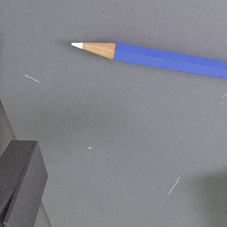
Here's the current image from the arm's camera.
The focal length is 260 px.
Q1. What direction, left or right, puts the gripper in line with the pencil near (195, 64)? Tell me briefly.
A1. Right!

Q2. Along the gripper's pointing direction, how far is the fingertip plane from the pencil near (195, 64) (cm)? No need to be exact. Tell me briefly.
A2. Looks like 4 centimeters.

